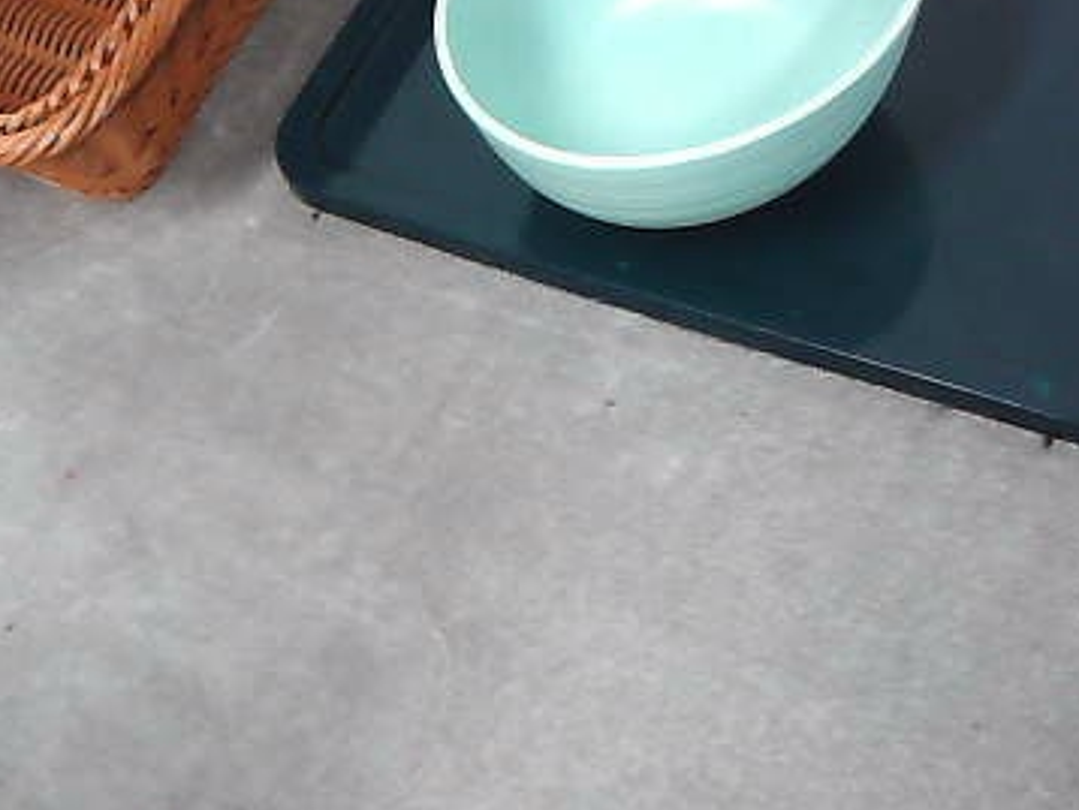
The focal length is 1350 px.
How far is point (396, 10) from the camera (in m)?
0.441
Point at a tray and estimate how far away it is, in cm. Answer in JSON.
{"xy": [1050, 218], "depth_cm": 33.5}
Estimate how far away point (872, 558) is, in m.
0.319
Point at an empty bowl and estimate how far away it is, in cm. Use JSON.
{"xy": [685, 13], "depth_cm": 38.8}
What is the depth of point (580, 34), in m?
0.389
